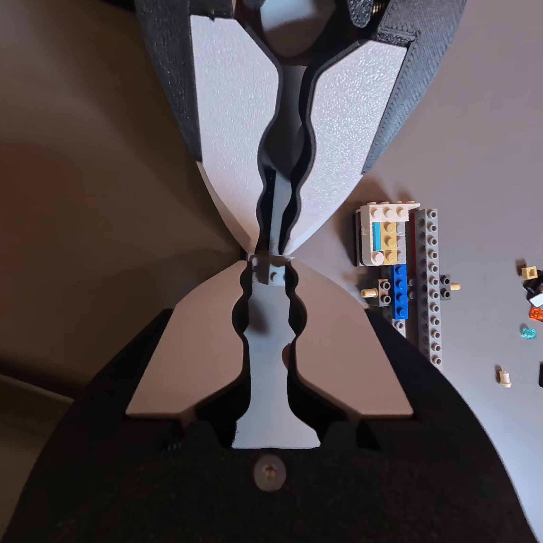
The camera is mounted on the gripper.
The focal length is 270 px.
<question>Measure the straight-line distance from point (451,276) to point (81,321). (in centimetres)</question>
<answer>About 22.5 centimetres</answer>
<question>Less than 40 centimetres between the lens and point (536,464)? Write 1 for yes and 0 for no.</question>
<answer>1</answer>
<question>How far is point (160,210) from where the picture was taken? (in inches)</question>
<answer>About 5.9 inches</answer>
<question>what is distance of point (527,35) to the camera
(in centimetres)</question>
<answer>About 19.3 centimetres</answer>
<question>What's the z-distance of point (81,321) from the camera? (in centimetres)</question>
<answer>About 14.3 centimetres</answer>
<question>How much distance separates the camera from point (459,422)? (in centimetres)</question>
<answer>About 6.0 centimetres</answer>
